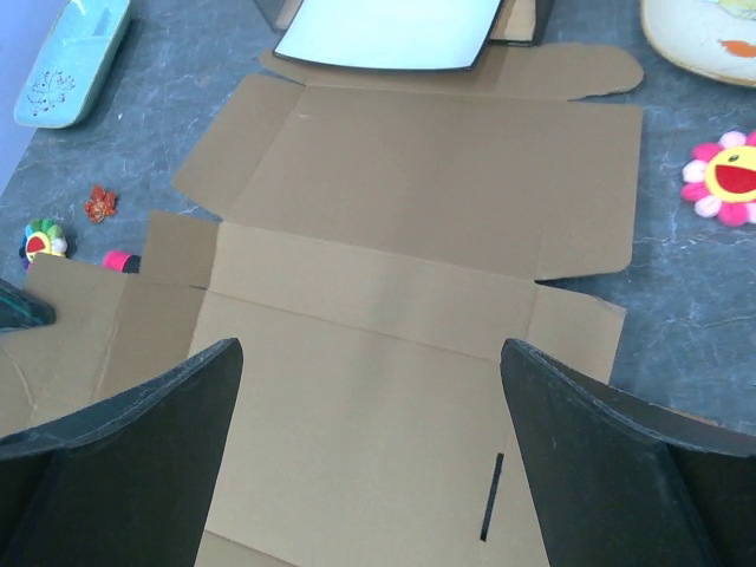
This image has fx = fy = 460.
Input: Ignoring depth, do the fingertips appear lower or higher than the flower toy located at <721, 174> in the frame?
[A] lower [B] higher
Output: A
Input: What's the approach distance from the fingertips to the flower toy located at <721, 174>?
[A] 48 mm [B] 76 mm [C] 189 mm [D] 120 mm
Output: C
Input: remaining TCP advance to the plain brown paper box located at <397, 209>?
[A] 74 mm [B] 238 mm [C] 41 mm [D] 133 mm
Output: B
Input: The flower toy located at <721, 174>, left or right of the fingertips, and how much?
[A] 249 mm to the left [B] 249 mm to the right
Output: B
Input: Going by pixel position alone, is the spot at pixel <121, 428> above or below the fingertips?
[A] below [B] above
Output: A
